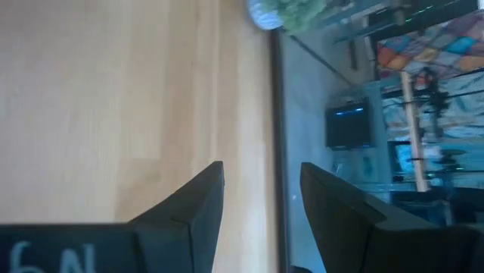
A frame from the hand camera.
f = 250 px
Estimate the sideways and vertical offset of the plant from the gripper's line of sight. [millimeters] right by 84 millimeters / up by 107 millimeters
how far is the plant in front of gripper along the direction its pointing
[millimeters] 375 millimeters
